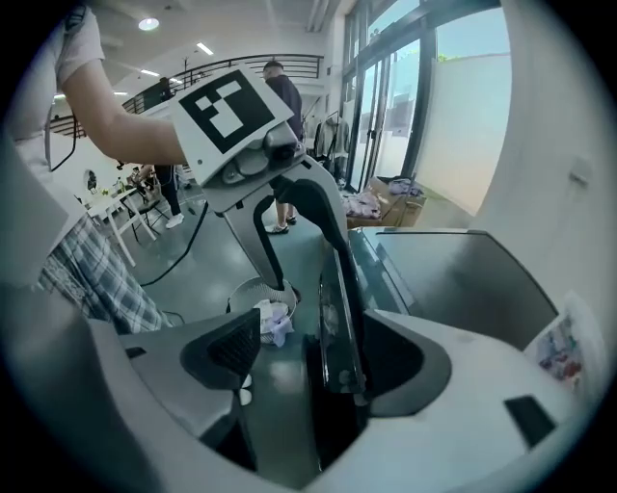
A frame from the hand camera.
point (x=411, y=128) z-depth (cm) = 111.7
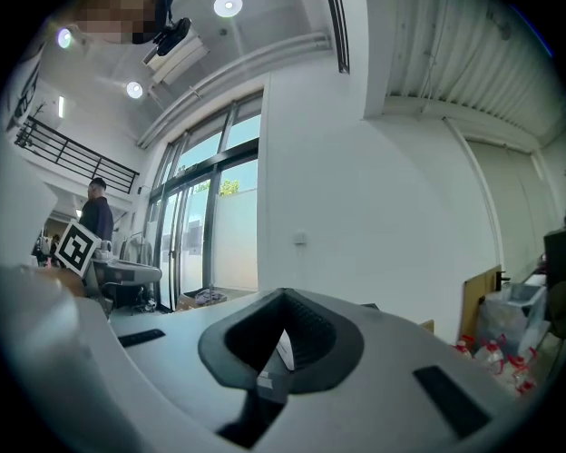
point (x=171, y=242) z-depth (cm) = 210.7
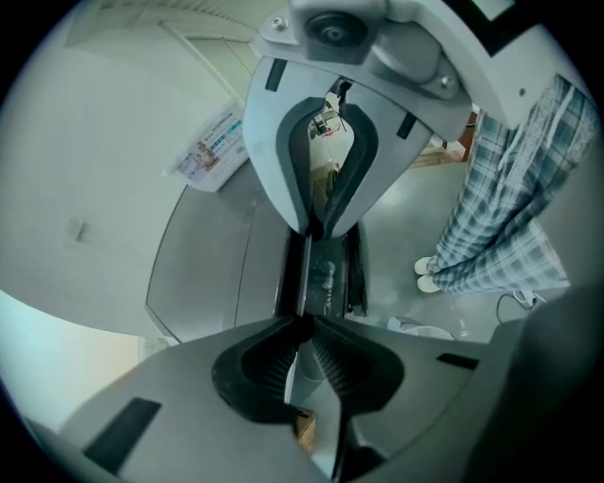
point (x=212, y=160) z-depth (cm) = 18.8
